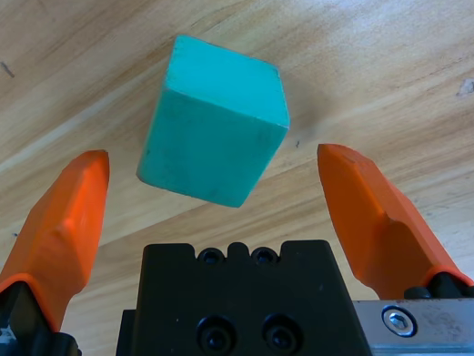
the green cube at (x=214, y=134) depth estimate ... 4.3 in
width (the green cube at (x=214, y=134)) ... 1.6 in
